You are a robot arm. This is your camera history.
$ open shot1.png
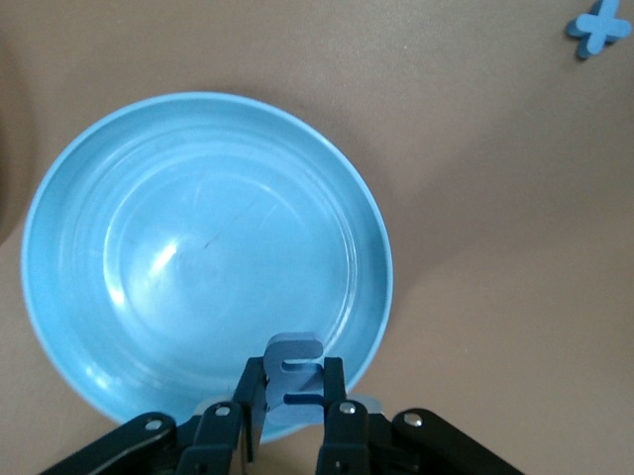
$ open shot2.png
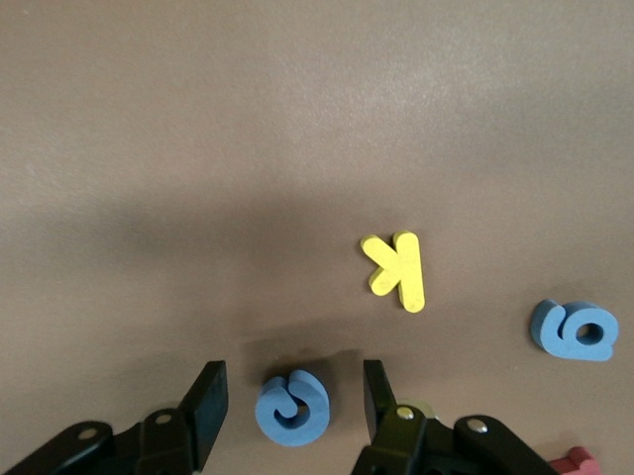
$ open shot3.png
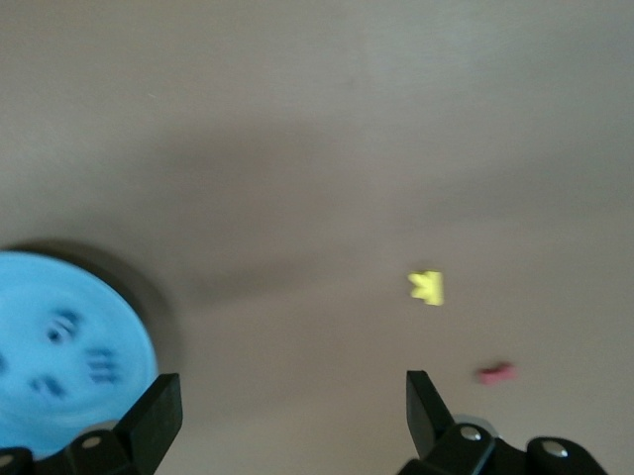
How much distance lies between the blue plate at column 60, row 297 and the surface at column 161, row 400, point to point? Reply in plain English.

The distance of the blue plate at column 60, row 297 from the surface at column 161, row 400 is about 255 millimeters.

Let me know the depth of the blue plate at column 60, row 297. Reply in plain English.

Looking through the camera, the blue plate at column 60, row 297 is about 324 millimeters away.

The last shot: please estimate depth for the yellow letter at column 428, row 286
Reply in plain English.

As far as I can tell, the yellow letter at column 428, row 286 is 339 millimeters from the camera.

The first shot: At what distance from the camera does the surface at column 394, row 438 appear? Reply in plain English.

The camera is separated from the surface at column 394, row 438 by 107 millimeters.

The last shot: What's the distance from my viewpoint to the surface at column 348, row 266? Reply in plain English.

The camera sees the surface at column 348, row 266 at a depth of 336 millimeters.

